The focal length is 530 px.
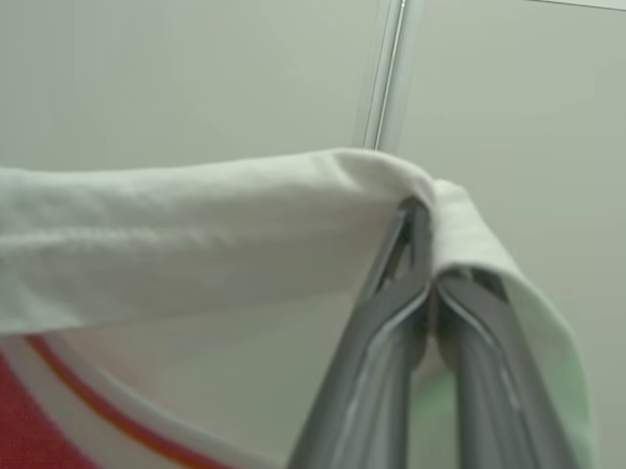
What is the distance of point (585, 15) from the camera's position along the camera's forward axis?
2.471ft

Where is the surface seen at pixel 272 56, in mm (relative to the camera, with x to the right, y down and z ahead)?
(-68, -305, 913)

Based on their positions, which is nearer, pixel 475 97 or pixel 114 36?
pixel 475 97

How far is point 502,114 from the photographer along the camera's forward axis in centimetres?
78.2

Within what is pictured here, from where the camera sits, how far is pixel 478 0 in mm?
807

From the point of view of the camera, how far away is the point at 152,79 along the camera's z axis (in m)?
0.97

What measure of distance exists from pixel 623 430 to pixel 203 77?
870 mm

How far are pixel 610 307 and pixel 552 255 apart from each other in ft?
0.37

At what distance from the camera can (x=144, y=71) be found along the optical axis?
3.206 ft

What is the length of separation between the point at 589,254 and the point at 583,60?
12.32 inches

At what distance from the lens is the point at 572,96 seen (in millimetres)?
751

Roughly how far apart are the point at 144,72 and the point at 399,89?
449mm

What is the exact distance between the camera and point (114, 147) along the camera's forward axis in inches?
38.29

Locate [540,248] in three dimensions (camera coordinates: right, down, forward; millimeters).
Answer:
(339, 25, 746)

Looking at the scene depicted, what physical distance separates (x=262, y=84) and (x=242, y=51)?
0.07m

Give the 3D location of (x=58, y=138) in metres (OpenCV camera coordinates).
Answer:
(-0.427, -0.168, 1.004)

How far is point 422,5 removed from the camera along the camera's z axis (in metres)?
0.83

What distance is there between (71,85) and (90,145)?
123 millimetres

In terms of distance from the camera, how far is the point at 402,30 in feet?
2.78
